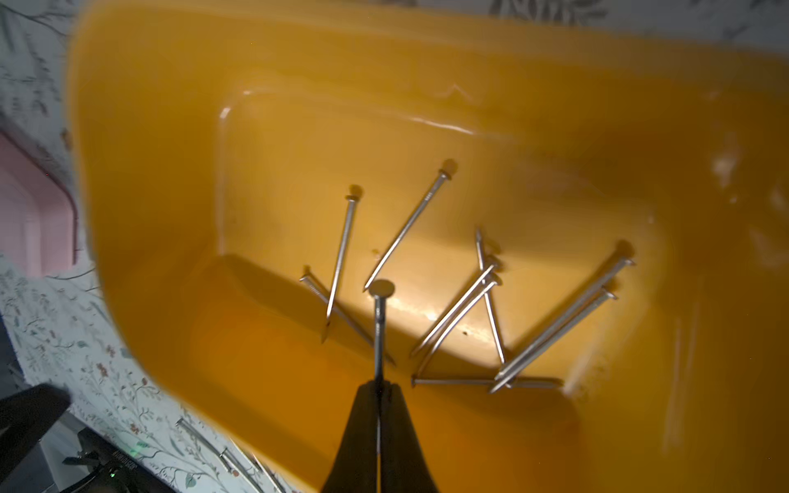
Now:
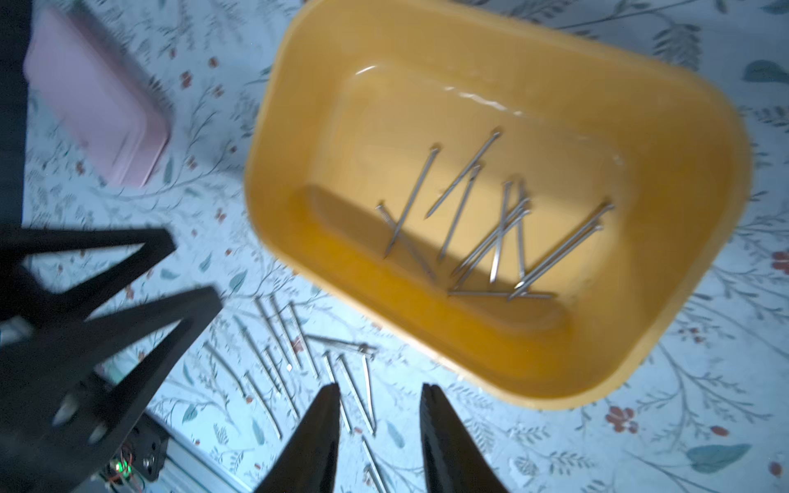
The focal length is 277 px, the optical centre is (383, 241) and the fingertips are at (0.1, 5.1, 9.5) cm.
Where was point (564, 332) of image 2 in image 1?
[574, 434]
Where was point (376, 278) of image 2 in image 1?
[319, 367]
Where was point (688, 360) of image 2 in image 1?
out of view
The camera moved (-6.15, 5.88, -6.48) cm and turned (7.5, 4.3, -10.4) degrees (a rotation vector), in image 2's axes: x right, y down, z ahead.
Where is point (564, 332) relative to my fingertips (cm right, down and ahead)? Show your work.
Same point in image 1: (574, 434)
Lens distortion: small
With the camera's turn undone = (574, 434) rotated by (-7.5, -4.3, 10.4) degrees = (521, 516)
Disparity in y = 516 - 332 = 184 px
Pixels from centre = 516 - 241 = 275 px
Depth = (focal length · move down - pixels from centre · move ahead) / disparity = (277 · 5.88 - 275 · (-6.48)) / 184 = (1628.76 - (-1782)) / 184 = 3410.76 / 184 = 18.5 cm
Right of the camera ≈ 12.1 cm
Down from the camera ≈ 5.7 cm
Offset = (right, down, depth) - fingertips = (12.1, 5.7, 18.5) - (0.1, 5.1, 9.5) = (12.0, 0.6, 9.0) cm
Is that point where the fingertips would close? no
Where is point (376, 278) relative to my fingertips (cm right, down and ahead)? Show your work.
Same point in image 1: (319, 367)
Lens distortion: small
With the camera's turn undone = (319, 367) rotated by (-7.5, -4.3, 10.4) degrees = (264, 400)
Disparity in y = 400 - 278 = 122 px
Pixels from centre = 400 - 241 = 159 px
Depth = (focal length · move down - pixels from centre · move ahead) / disparity = (277 · 5.88 - 159 · (-6.48)) / 122 = (1628.76 - (-1030.32)) / 122 = 2659.08 / 122 = 21.8 cm
Right of the camera ≈ -0.5 cm
Down from the camera ≈ 2.7 cm
Offset = (right, down, depth) - fingertips = (-0.5, 2.7, 21.8) - (0.1, 5.1, 9.5) = (-0.6, -2.4, 12.3) cm
Is that point where the fingertips would close? no
